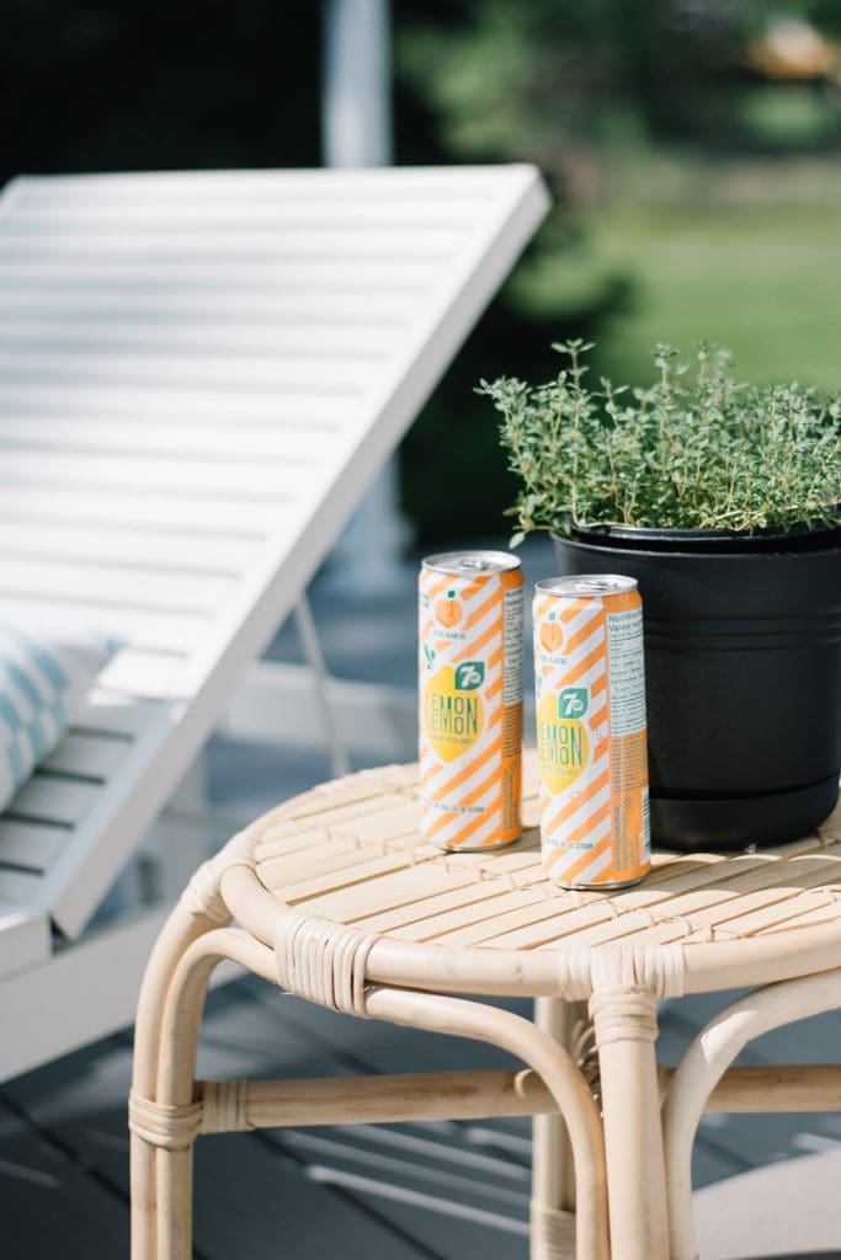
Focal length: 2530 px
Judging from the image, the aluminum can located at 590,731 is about 0.5ft long.
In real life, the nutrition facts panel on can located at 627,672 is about 0.2ft long.
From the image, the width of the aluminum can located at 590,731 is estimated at 0.2ft.
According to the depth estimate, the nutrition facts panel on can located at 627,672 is 4.2ft from the camera.
